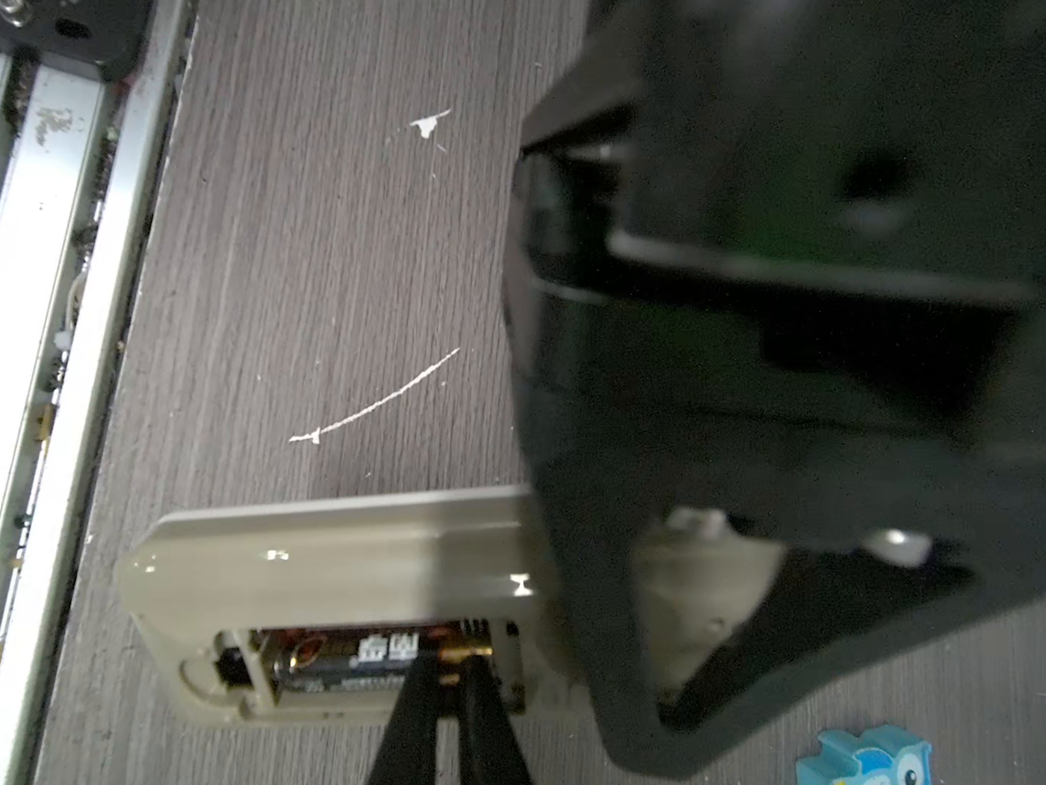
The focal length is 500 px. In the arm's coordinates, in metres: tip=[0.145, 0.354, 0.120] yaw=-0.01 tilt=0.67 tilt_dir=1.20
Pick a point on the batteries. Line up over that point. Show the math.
Batteries: at (347, 658)
Going straight down, the gripper lands at: (444, 681)
Gap right in the picture ≈ -0.017 m
Gap up in the picture ≈ 0.003 m
Picture right, in the arm's axes = (cos(yaw), sin(yaw)) = (cos(-0.01), sin(-0.01)) = (1.000, -0.010)
Picture up, in the arm's axes = (-sin(yaw), cos(yaw)) = (0.010, 1.000)
Move = gap right · picture right + gap up · picture up = -0.017 · (1.000, -0.010) + 0.003 · (0.010, 1.000) = (-0.017, 0.003) m
New position = tip + move = (0.145, 0.354) + (-0.017, 0.003) = (0.128, 0.357) m
Distance to move = √((-0.017)² + 0.003²) = 0.017 m
Lined up to begin with (within 0.02 m)? 0.017 < 0.02, so yes
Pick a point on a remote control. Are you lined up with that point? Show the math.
Remote control: at (340, 561)
Going straight down, the gripper lands at: (444, 681)
Gap right in the picture ≈ -0.020 m
Gap up in the picture ≈ 0.022 m
Picture right, in the arm's axes = (cos(yaw), sin(yaw)) = (cos(-0.01), sin(-0.01)) = (1.000, -0.010)
Picture up, in the arm's axes = (-sin(yaw), cos(yaw)) = (0.010, 1.000)
Move = gap right · picture right + gap up · picture up = -0.020 · (1.000, -0.010) + 0.022 · (0.010, 1.000) = (-0.020, 0.022) m
New position = tip + move = (0.145, 0.354) + (-0.020, 0.022) = (0.125, 0.376) m
Distance to move = √((-0.020)² + 0.022²) = 0.030 m
Lined up (within 0.02 m)? 0.030 ≥ 0.02, so no
